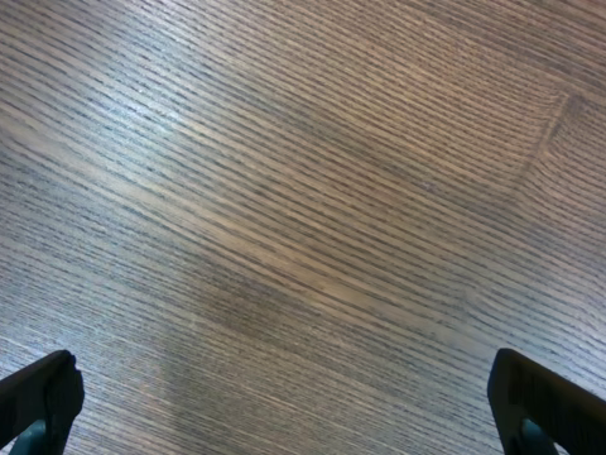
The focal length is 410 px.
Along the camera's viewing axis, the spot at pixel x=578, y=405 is 69 mm out.
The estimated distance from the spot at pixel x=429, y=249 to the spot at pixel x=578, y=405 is 74 mm.
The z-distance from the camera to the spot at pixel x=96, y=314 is 135 mm.
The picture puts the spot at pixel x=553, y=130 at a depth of 140 mm.
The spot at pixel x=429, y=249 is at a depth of 140 mm.
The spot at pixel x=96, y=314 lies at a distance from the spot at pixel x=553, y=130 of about 166 mm.
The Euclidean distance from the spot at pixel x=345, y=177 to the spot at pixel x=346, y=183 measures 2 mm.
